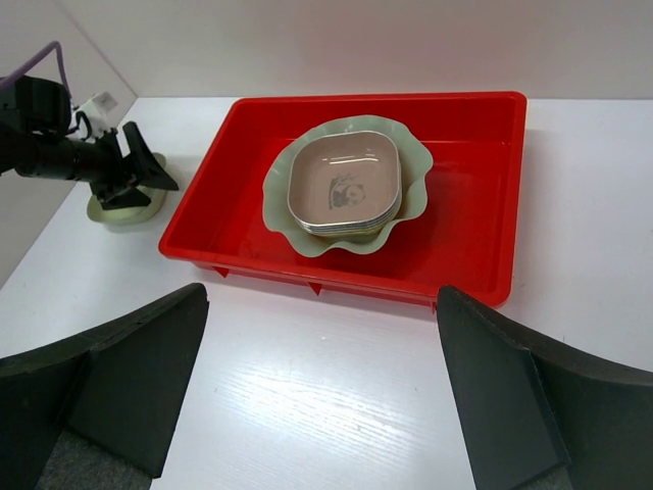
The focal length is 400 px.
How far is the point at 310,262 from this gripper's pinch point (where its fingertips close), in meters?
0.39

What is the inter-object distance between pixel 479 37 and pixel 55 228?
780 mm

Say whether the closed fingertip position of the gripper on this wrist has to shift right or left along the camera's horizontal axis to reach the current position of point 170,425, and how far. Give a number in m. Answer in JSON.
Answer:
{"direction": "left", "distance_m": 0.043}

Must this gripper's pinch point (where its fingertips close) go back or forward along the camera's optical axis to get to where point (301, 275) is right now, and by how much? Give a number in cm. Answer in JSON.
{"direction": "forward", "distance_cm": 30.0}

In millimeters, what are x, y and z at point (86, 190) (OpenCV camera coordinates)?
(-484, -100, 769)

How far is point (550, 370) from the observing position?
71 millimetres

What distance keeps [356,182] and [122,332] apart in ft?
1.53

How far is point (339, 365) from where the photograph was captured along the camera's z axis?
46.2 cm

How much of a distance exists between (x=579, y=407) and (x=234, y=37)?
0.73 meters

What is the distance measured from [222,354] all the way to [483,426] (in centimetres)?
45.7

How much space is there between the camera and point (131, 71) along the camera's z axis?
2.690 ft

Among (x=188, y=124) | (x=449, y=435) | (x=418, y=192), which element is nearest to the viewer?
(x=449, y=435)

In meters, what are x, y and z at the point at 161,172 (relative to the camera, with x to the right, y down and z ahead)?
(-0.271, -0.109, 0.622)

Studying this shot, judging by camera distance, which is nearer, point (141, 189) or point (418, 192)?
point (418, 192)

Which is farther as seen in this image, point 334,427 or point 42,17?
point 42,17

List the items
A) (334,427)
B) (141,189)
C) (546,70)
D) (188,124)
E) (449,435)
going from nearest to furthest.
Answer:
1. (449,435)
2. (334,427)
3. (546,70)
4. (141,189)
5. (188,124)

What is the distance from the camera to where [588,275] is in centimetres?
43.9

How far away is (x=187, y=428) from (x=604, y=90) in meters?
0.69

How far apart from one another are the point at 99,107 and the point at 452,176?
0.52 meters

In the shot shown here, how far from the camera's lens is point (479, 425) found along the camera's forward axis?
10.5cm

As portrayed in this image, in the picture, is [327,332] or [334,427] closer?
[334,427]

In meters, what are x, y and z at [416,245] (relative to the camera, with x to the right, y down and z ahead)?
(0.103, 0.004, 0.511)

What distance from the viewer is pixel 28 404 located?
0.06 metres

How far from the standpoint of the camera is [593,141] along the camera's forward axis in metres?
0.52

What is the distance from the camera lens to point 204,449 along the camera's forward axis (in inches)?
17.94

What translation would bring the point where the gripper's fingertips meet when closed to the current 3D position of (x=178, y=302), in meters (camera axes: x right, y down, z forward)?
(-0.043, 0.000, -0.026)

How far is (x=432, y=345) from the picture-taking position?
1.464 ft
